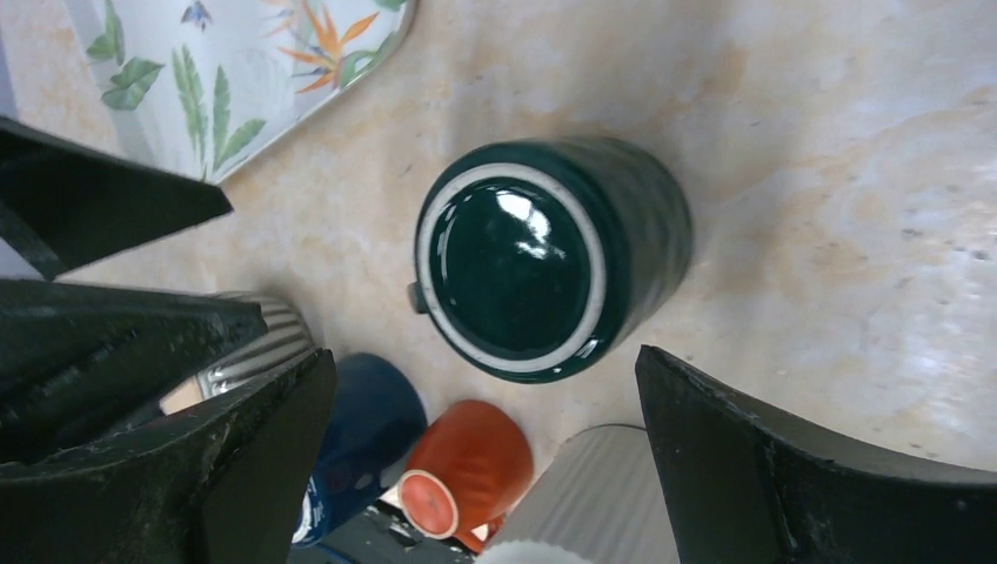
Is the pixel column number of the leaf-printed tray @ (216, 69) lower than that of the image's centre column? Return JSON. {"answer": "yes"}
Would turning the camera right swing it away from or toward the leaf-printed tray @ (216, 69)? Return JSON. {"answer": "away from"}
